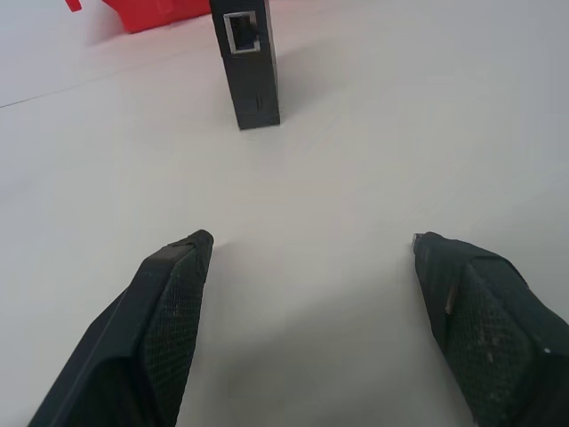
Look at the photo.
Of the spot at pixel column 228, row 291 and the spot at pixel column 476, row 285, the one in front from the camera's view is the spot at pixel column 476, row 285.
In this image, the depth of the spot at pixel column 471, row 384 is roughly 0.070 m.
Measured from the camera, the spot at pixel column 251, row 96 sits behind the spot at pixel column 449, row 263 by 0.067 m.
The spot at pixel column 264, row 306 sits 0.098 m from the camera.
